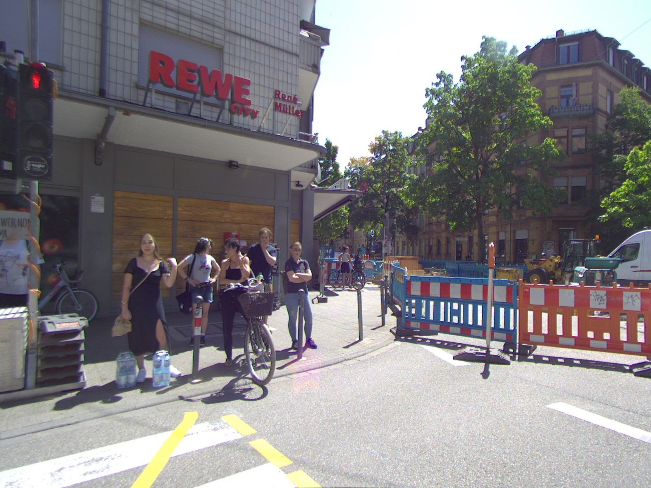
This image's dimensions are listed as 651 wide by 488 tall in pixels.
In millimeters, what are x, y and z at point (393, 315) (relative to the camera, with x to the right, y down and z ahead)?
(1468, 1493, 8573)

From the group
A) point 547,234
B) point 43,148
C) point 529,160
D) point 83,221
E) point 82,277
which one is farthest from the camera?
point 547,234

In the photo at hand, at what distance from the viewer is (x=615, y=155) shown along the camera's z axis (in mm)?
27239

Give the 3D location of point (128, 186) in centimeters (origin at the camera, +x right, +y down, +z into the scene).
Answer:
(-402, -112, 846)

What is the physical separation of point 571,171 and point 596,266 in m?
20.6

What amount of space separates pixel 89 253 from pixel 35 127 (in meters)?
4.29

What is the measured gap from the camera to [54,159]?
4.25 meters

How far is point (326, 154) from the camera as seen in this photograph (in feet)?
30.7

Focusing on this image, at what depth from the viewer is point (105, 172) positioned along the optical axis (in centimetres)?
818

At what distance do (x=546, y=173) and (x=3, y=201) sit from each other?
33349mm

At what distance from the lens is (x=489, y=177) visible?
2598 centimetres

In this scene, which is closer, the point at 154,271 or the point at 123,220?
the point at 154,271

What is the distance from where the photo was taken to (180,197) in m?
9.08

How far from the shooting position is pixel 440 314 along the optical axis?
9.78 meters

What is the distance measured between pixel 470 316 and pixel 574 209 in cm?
2551

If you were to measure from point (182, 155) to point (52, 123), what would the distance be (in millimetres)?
4838

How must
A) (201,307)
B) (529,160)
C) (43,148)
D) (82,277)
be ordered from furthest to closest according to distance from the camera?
(529,160)
(82,277)
(201,307)
(43,148)

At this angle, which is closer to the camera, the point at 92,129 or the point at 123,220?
the point at 92,129

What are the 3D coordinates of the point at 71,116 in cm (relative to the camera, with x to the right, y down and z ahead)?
(-265, -128, 436)

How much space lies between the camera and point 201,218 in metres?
9.31

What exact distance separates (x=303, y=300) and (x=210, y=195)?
435 cm

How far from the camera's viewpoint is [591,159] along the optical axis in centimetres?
2872

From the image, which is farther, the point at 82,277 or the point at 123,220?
the point at 123,220
